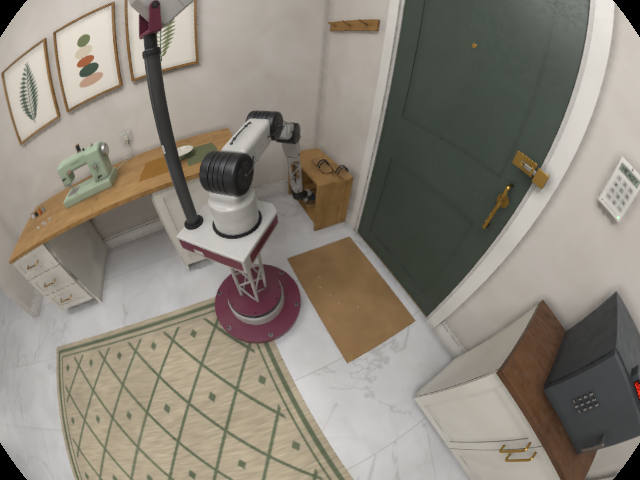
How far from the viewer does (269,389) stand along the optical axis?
1030 mm

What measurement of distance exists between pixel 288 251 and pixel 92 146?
1558 mm

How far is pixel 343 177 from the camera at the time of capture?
1608 mm

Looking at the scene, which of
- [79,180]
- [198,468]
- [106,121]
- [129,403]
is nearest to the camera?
[198,468]

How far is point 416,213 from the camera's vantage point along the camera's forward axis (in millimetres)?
1242

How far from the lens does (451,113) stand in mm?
808

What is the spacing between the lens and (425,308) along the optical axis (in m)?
1.373

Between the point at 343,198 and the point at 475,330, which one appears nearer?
the point at 475,330

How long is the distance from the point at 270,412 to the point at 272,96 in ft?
6.847

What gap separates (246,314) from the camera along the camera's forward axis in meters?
1.171

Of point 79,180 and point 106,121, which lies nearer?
point 106,121

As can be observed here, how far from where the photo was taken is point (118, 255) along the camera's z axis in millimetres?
1500

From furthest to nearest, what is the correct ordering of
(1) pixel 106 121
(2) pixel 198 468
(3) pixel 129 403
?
(1) pixel 106 121 > (3) pixel 129 403 > (2) pixel 198 468

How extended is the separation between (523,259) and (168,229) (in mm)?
1836

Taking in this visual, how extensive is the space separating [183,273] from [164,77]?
1413mm

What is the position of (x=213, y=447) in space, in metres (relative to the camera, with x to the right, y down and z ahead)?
(-0.556, 1.083, 0.746)

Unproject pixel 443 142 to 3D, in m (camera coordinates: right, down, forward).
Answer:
(0.587, -0.463, 0.908)

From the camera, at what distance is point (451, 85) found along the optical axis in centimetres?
73.7

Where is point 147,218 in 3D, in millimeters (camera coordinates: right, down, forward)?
(-1526, -190, 1615)

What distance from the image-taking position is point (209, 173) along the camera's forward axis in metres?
0.668

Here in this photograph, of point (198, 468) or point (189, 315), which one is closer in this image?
point (198, 468)

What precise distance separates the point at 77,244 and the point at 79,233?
10.9 cm

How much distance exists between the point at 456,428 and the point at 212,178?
1461mm
